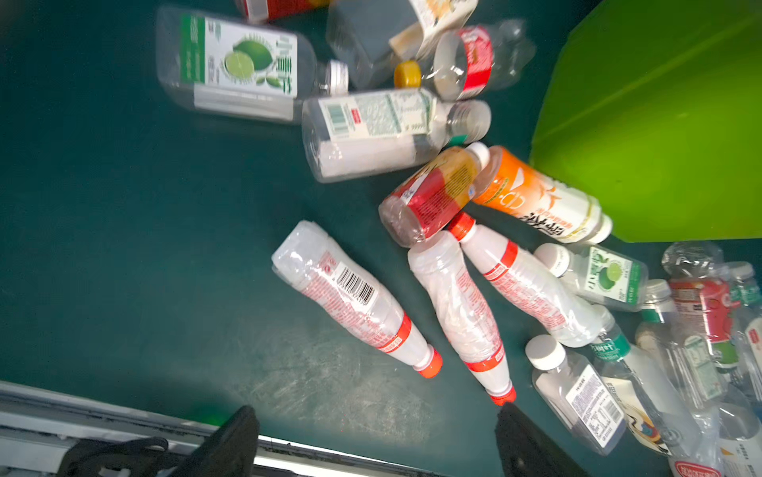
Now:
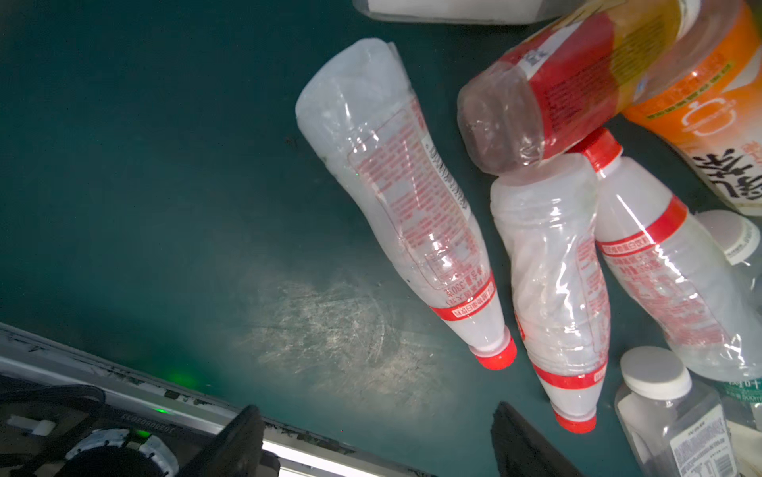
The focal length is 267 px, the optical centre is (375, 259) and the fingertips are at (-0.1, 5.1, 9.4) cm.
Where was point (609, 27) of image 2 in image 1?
[440, 175]
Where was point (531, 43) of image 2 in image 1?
[406, 185]
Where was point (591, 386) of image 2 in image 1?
[497, 365]
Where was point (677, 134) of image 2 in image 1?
[503, 208]
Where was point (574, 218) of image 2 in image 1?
[449, 264]
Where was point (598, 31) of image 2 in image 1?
[435, 177]
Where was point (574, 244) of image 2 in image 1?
[454, 278]
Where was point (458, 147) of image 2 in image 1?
[386, 233]
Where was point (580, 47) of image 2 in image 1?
[428, 186]
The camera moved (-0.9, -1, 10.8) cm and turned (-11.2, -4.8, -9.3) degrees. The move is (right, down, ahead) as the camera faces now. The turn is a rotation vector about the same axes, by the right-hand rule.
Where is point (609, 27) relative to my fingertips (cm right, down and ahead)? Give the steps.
In image 1: (440, 175)
Lens distortion: small
Without the rotation = (440, 175) rotated by (11.2, 4.8, 9.3) degrees = (490, 125)
Shift in x = 490 − 609 = -119 px
Pixels from centre = 490 − 375 = 115 px
Depth = (focal length × move right − pixels from centre × move ahead) / shift = (267 × (-0.9) − 115 × 10.8) / (-119) = (-240.3 − 1242) / (-119) = -1482.3 / (-119) = 12.5 cm
Right of the camera ≈ 10.9 cm
Down from the camera ≈ -10.2 cm
Offset = (right, down, depth) − fingertips = (10.9, -10.2, 12.5) − (-0.1, 5.1, 9.4) = (11.0, -15.3, 3.1) cm
Is that point where the fingertips would close? no
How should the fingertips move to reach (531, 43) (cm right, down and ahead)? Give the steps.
In image 1: (406, 185)
Lens distortion: small
Without the rotation = (406, 185) rotated by (11.2, 4.8, 9.3) degrees = (449, 132)
Shift in y = 132 − 43 = 89 px
Pixels from centre = 132 − 259 = -127 px
Depth = (focal length × move down − pixels from centre × move ahead) / shift = (267 × (-1) − (-127) × 10.8) / 89 = (-267 − (-1371.6)) / 89 = 1104.6 / 89 = 12.4 cm
Right of the camera ≈ 7.2 cm
Down from the camera ≈ -9.4 cm
Offset = (right, down, depth) − fingertips = (7.2, -9.4, 12.4) − (-0.1, 5.1, 9.4) = (7.3, -14.5, 3.0) cm
Is that point where the fingertips would close? no
